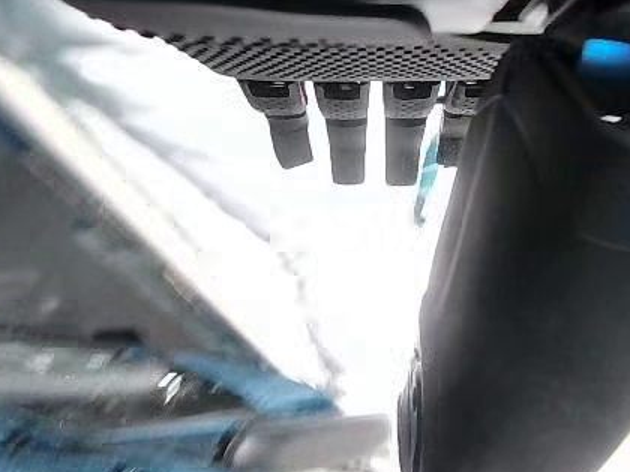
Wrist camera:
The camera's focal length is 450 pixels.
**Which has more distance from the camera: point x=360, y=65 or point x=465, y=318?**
point x=360, y=65

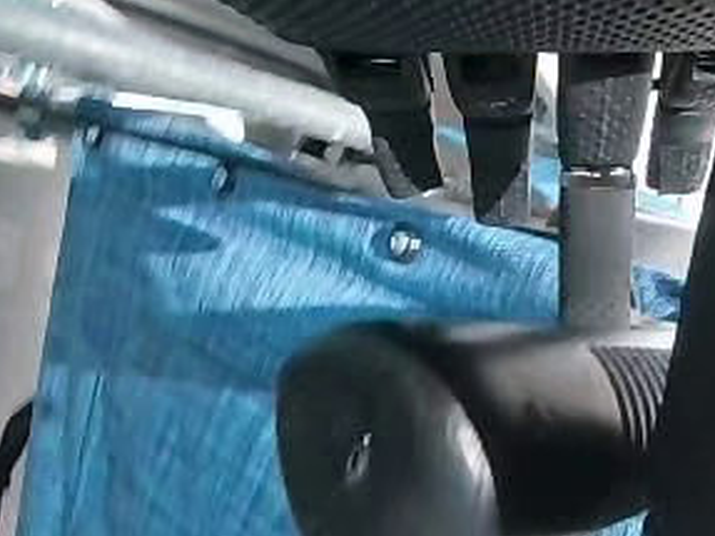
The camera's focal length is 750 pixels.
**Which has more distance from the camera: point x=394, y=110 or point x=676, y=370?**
point x=394, y=110

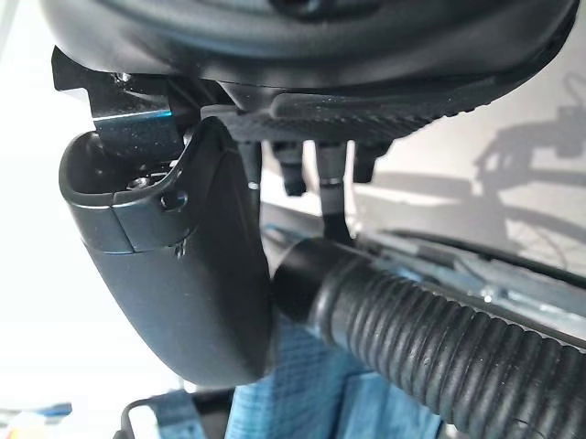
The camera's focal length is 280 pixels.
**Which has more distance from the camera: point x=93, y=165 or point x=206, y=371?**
point x=206, y=371

